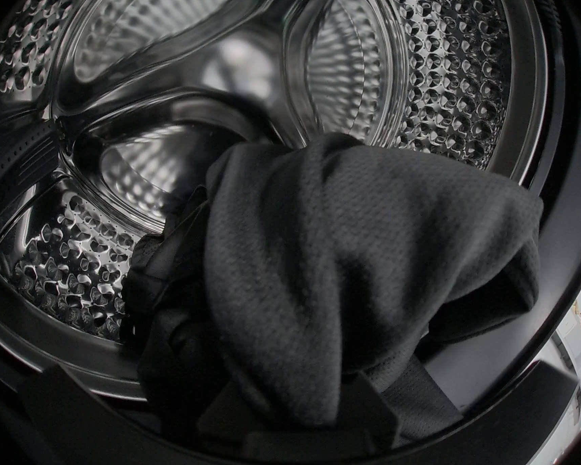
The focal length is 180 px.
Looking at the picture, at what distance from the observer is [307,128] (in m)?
0.20

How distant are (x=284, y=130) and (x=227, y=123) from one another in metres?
0.07

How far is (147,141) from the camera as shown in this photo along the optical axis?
15.7 centimetres

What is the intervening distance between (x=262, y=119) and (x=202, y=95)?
0.07 meters

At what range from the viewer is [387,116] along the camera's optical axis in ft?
0.82

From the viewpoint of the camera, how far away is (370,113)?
256mm

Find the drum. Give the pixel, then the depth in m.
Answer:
(241, 68), 0.133 m

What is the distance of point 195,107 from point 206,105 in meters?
0.01

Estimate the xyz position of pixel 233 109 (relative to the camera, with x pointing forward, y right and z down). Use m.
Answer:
(0.162, -0.063, -0.133)

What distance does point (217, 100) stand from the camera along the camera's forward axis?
5.90 inches

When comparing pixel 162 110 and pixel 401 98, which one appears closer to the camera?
pixel 162 110

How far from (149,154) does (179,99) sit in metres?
0.08

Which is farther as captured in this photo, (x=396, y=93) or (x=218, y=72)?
(x=396, y=93)

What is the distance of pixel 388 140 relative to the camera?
0.895 ft

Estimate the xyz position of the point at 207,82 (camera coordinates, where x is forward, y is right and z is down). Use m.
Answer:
(0.134, -0.087, -0.152)

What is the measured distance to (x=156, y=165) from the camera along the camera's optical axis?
0.18 metres

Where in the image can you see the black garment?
(350, 258)

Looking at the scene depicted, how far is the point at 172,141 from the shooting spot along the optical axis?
16.8 cm

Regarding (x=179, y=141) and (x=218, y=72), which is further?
(x=179, y=141)
